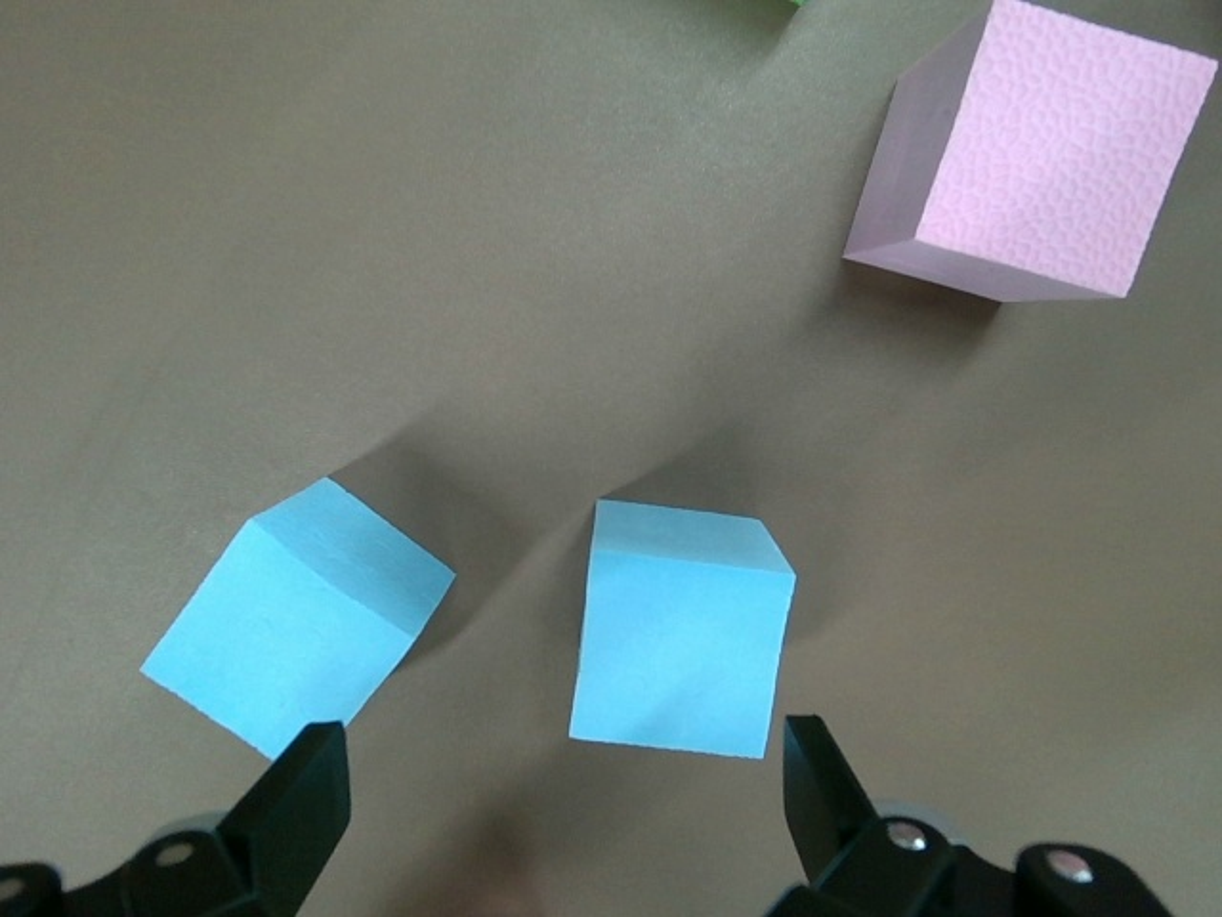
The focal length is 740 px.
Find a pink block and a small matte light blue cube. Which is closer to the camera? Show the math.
Pink block: pixel (1033, 142), depth ≈ 18.4 cm
Small matte light blue cube: pixel (690, 591), depth ≈ 21.3 cm
Compare the depths: 18.4 < 21.3
Closer to the camera: pink block
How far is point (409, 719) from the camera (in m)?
0.285
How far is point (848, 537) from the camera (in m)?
0.269
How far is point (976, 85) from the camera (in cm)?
18.2
